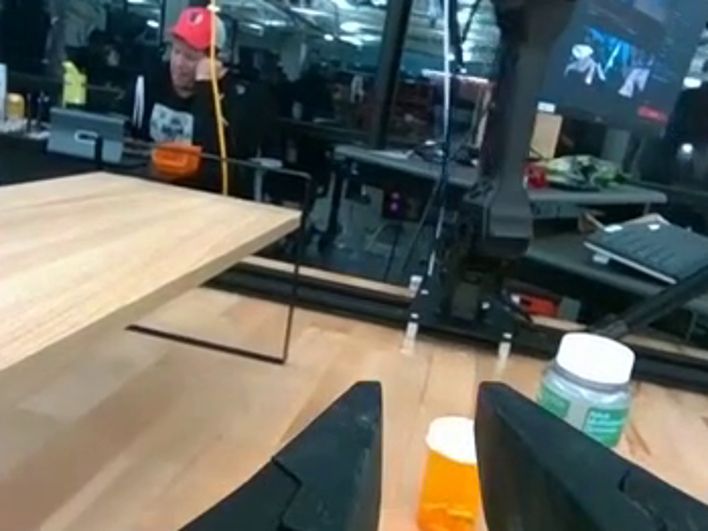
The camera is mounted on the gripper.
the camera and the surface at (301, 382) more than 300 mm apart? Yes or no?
Yes
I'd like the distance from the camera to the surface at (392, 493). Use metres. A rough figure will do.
0.45 m
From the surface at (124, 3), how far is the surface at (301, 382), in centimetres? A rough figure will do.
245 cm
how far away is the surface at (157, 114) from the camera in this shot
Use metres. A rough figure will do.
2.22 m
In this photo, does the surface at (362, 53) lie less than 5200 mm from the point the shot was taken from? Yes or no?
Yes
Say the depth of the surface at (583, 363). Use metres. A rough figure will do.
0.47 m
